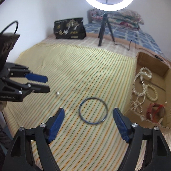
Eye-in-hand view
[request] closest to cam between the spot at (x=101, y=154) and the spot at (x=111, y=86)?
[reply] The spot at (x=101, y=154).
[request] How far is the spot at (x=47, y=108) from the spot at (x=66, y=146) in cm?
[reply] 10.7 centimeters.
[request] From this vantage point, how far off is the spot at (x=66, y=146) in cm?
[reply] 13.3 centimeters.
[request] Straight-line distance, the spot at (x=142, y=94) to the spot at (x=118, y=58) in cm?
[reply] 18.3 centimeters.
